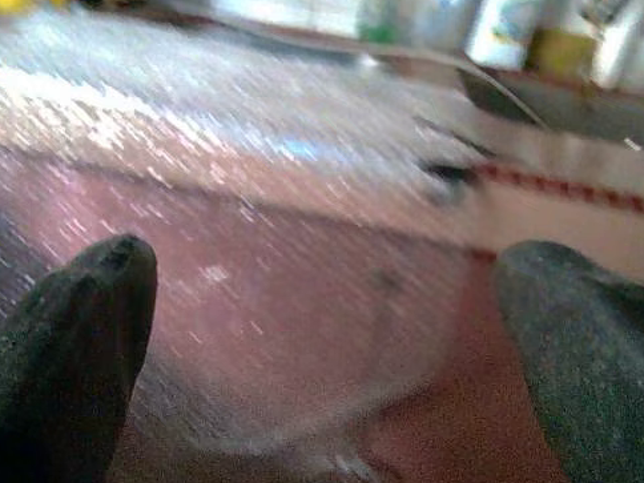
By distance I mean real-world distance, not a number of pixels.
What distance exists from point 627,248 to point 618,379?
44.6cm

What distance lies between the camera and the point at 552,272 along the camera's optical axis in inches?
3.44

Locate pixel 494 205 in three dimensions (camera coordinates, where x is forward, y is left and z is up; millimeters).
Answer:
(452, -141, 30)

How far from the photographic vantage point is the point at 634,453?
67mm

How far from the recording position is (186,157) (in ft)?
1.505

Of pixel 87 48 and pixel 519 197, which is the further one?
pixel 87 48

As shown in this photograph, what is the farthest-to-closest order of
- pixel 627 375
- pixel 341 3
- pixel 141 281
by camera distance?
pixel 341 3
pixel 141 281
pixel 627 375

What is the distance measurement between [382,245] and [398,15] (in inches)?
22.60

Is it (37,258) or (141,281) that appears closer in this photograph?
(141,281)

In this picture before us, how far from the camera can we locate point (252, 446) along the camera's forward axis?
63.2 cm

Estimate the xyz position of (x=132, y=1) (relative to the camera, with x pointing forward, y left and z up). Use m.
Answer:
(0.870, 0.317, 0.400)

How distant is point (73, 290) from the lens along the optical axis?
0.237ft

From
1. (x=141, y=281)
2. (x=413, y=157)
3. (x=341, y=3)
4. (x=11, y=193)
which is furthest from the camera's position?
(x=341, y=3)

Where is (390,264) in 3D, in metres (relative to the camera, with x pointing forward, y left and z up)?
(0.493, -0.061, -0.021)

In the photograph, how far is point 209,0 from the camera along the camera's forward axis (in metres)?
0.939

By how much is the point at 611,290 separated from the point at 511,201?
390 mm

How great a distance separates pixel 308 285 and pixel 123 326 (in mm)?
429

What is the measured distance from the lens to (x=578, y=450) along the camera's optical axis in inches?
3.09

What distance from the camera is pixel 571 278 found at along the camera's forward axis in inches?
3.28

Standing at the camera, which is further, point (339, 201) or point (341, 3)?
point (341, 3)

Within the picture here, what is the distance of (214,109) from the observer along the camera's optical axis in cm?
45.1

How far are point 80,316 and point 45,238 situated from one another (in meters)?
0.509

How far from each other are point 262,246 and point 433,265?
15.5 cm
